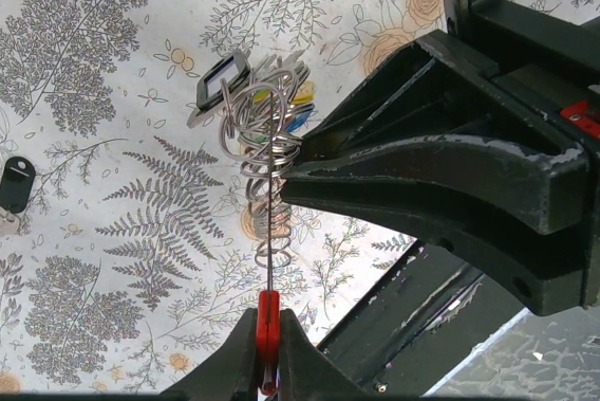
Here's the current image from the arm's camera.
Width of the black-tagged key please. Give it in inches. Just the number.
0.9
